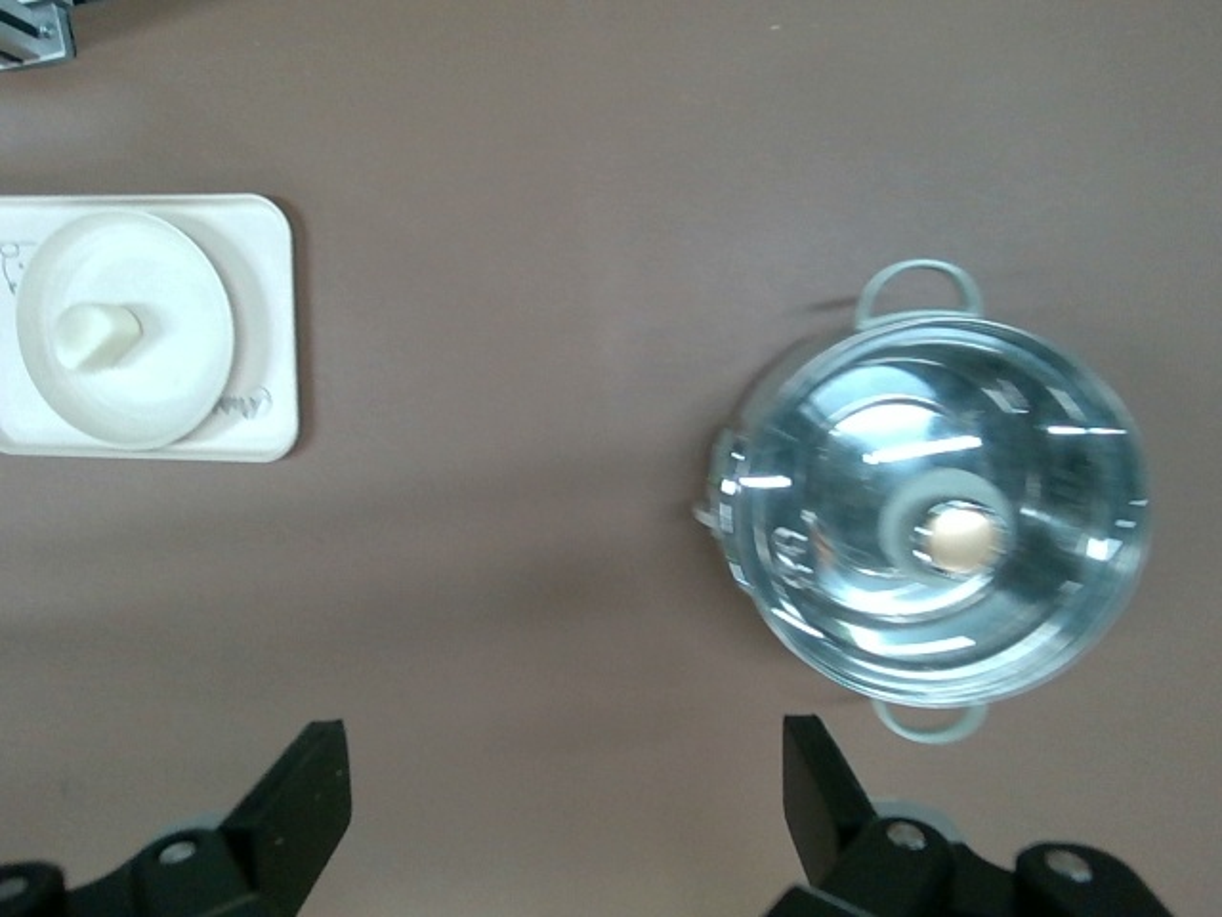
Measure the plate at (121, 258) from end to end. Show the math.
True size ≈ 20.2 cm
Opposite edges: (66, 225), (186, 434)
Size in pixels = √((186 - 66)² + (434 - 225)²) = 241 px
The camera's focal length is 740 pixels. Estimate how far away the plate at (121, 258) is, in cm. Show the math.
Depth = focal length × true size / size in pixels = 740 × 20.2 / 241 = 62.0 cm
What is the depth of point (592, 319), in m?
0.588
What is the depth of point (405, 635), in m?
0.644
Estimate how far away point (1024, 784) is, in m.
0.597
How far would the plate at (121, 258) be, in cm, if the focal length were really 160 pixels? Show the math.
Depth = focal length × true size / size in pixels = 160 × 20.2 / 241 = 13.4 cm
